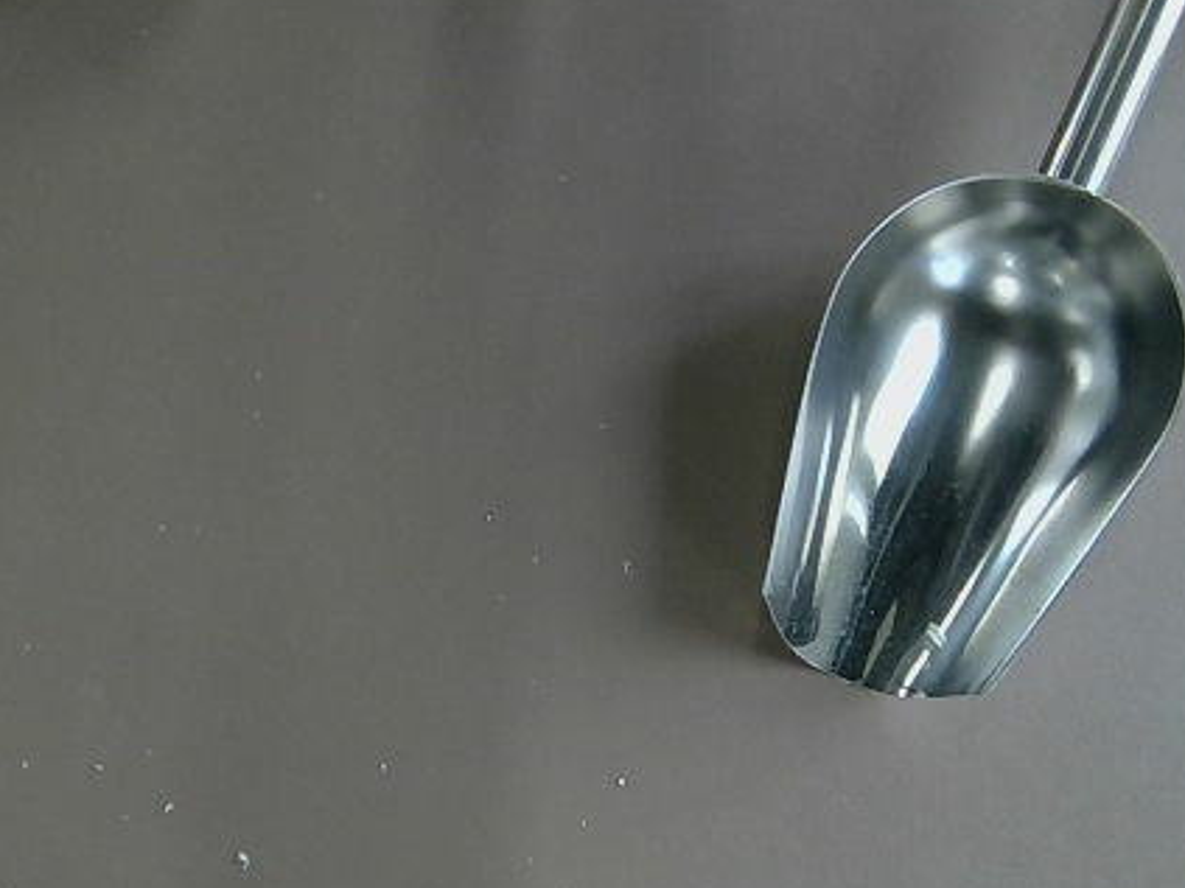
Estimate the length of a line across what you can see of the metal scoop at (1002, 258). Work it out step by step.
Actual span ≈ 8.2 cm
Edge pixels: (885, 219), (1183, 319)
Apparent span = √((1183 - 885)² + (319 - 219)²) = 314 px
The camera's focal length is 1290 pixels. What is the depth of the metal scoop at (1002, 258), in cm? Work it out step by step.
Distance from the camera = focal length · actual span / apparent span = 1290 · 8.2 / 314 = 33.7 cm
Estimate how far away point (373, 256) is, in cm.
39.5
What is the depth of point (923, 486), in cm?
36.7
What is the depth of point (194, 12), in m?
0.404
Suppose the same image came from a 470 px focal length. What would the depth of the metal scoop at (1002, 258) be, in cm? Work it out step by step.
Distance from the camera = focal length · actual span / apparent span = 470 · 8.2 / 314 = 12.3 cm
